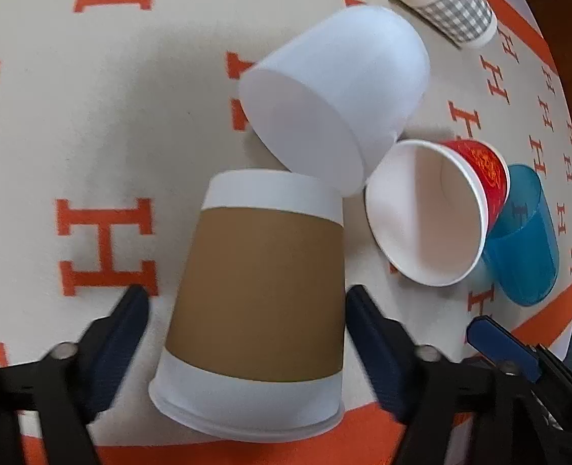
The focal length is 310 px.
The grey checked cup @ (444, 2) or the white plastic cup @ (338, 93), farther from camera?
grey checked cup

The red cup @ (437, 210) or the surface at (359, 129), farther from camera?
red cup @ (437, 210)

The surface at (223, 417) or the surface at (233, 17), farther from camera?
surface at (233, 17)

The surface at (403, 100) or the surface at (335, 323), farther from camera?
surface at (403, 100)

Say whether the surface at (51, 340) is located less than 0.05 metres from the camera that shot this. Answer yes or no.
no

What's the distance to the surface at (10, 123) from the camera position (meters)? Round it. Number only.
0.10

